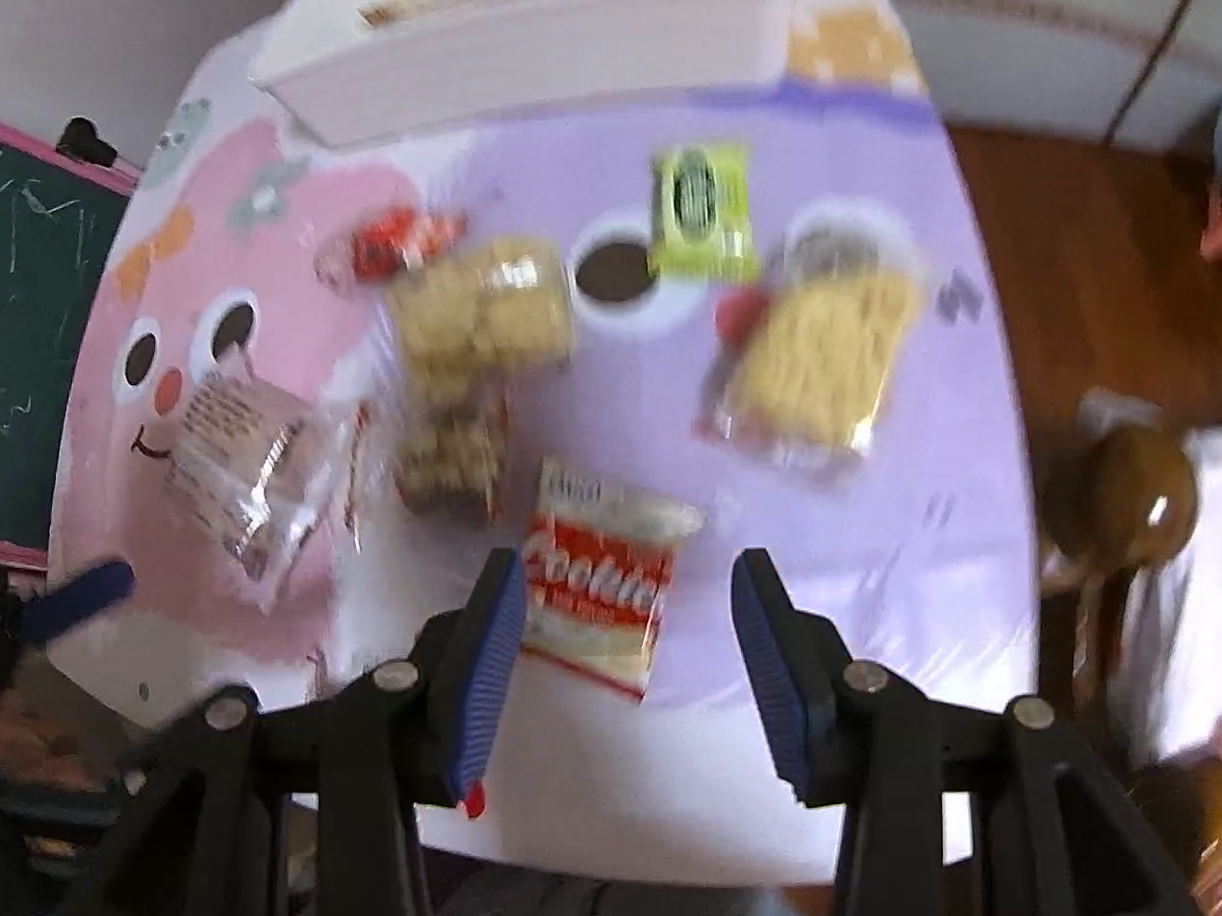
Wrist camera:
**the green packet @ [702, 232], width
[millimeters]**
Roughly 43 mm.

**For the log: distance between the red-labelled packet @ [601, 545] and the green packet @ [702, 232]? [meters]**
Roughly 0.139 m.

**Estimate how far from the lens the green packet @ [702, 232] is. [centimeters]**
Roughly 24.8 cm.

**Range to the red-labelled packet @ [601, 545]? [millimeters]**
Roughly 218 mm.

